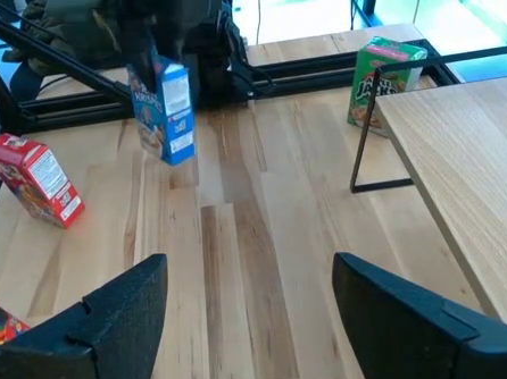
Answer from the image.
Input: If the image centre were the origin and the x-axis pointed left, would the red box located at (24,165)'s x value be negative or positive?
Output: positive
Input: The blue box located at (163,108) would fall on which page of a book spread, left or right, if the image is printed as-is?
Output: left
